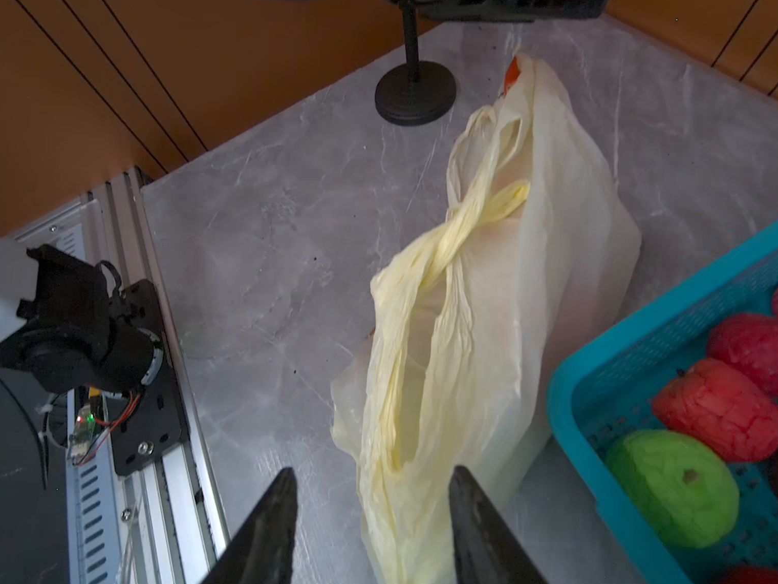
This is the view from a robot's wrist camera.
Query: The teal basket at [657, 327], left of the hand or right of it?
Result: Right, judging by the image.
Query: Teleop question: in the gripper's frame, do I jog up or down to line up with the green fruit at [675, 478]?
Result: Shift down.
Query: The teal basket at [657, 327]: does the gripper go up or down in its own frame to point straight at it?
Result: You'd move down.
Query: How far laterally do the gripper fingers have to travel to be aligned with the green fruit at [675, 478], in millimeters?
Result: Approximately 186 millimeters right.
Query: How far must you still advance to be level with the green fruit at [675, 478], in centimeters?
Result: The green fruit at [675, 478]: 8 centimeters.
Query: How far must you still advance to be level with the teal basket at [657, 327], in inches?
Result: Close to 5 inches.
